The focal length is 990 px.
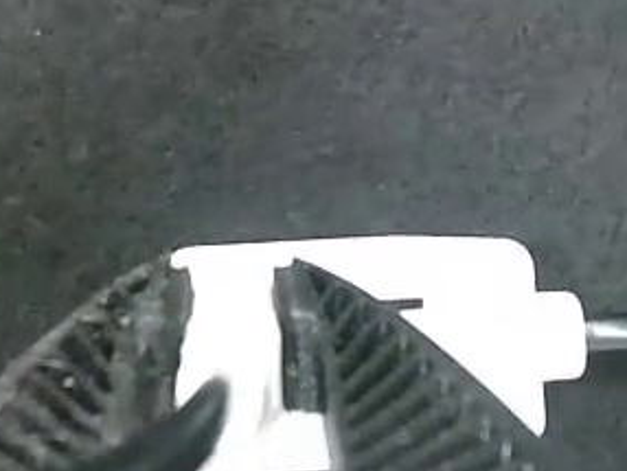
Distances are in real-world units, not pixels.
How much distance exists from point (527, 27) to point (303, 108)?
3.4cm

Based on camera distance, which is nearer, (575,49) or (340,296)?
(340,296)

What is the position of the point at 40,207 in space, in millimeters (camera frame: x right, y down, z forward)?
(-39, -4, 142)

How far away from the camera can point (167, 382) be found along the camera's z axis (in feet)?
0.37

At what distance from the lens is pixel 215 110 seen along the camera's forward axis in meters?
0.14

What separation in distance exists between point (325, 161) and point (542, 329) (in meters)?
0.04

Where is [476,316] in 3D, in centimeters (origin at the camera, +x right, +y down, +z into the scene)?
(2.3, 1.1, 14.2)

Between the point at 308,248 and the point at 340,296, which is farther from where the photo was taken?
the point at 308,248

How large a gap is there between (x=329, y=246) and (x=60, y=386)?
0.166ft

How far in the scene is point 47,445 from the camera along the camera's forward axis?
0.320ft

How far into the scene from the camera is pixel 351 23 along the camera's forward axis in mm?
141

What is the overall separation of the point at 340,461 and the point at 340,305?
0.087ft

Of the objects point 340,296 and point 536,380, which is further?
point 536,380

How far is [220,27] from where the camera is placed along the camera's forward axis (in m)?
0.14

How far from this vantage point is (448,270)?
14.3cm

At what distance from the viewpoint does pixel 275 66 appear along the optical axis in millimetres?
141

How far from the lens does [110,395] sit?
4.13 inches

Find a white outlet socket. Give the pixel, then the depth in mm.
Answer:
(450,307), 142 mm
